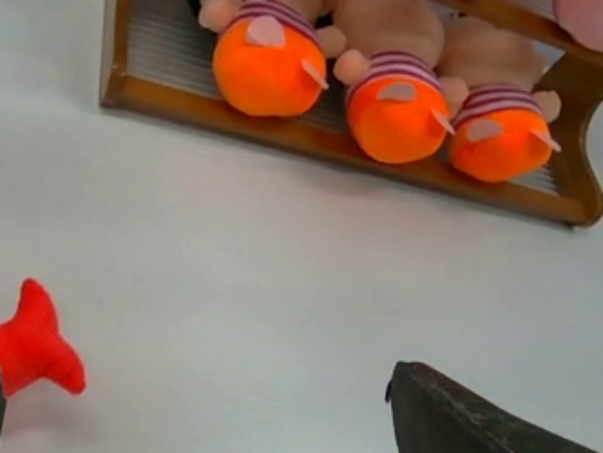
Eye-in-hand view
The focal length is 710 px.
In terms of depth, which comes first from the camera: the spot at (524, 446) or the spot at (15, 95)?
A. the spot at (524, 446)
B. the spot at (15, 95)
A.
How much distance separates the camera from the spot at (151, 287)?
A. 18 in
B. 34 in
A.
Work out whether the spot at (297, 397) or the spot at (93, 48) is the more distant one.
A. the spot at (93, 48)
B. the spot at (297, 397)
A.
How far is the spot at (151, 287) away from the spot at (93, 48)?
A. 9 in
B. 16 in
A.
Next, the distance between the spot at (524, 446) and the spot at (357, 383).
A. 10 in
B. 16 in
B.
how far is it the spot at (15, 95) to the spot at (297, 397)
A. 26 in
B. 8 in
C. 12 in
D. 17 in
C.
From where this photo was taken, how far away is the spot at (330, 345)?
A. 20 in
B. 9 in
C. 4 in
A.
